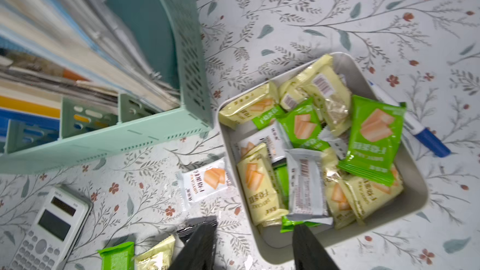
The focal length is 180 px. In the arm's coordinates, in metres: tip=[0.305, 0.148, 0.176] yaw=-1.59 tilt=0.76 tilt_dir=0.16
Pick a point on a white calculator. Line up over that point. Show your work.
White calculator: pixel (42, 241)
Spot straight below the gripper: (272, 209)
Offset right in the image ≈ -0.349 m
Offset up in the image ≈ -0.055 m
Image right, in the arm's axes = (cos(yaw), sin(yaw)) = (cos(-1.59), sin(-1.59)) = (-0.019, -1.000)
Image up, in the arm's axes = (-sin(yaw), cos(yaw)) = (1.000, -0.019)
Move = offset right × image right + offset up × image up = -0.349 × (-0.019, -1.000) + (-0.055) × (1.000, -0.019) = (-0.048, 0.350) m
New position = tip + move = (0.305, 0.148) + (-0.048, 0.350) = (0.257, 0.498) m
Distance to move = √((-0.048)² + 0.350²) = 0.353 m
Already lined up (within 0.02 m)? 0.353 ≥ 0.02, so no
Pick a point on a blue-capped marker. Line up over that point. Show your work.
Blue-capped marker: pixel (420, 130)
Spot straight below the gripper: (272, 209)
Offset right in the image ≈ 0.186 m
Offset up in the image ≈ 0.089 m
Image right, in the arm's axes = (cos(yaw), sin(yaw)) = (cos(-1.59), sin(-1.59)) = (-0.019, -1.000)
Image up, in the arm's axes = (-sin(yaw), cos(yaw)) = (1.000, -0.019)
Move = offset right × image right + offset up × image up = 0.186 × (-0.019, -1.000) + 0.089 × (1.000, -0.019) = (0.085, -0.188) m
New position = tip + move = (0.305, 0.148) + (0.085, -0.188) = (0.390, -0.040) m
Distance to move = √(0.085² + (-0.188)²) = 0.206 m
Already lined up (within 0.02 m)? 0.206 ≥ 0.02, so no
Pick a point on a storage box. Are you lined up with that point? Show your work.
Storage box: pixel (409, 204)
Spot straight below the gripper: (272, 209)
Offset right in the image ≈ 0.141 m
Offset up in the image ≈ 0.007 m
Image right, in the arm's axes = (cos(yaw), sin(yaw)) = (cos(-1.59), sin(-1.59)) = (-0.019, -1.000)
Image up, in the arm's axes = (-sin(yaw), cos(yaw)) = (1.000, -0.019)
Move = offset right × image right + offset up × image up = 0.141 × (-0.019, -1.000) + 0.007 × (1.000, -0.019) = (0.004, -0.141) m
New position = tip + move = (0.305, 0.148) + (0.004, -0.141) = (0.309, 0.007) m
Distance to move = √(0.004² + (-0.141)²) = 0.141 m
Lined up (within 0.02 m)? 0.141 ≥ 0.02, so no
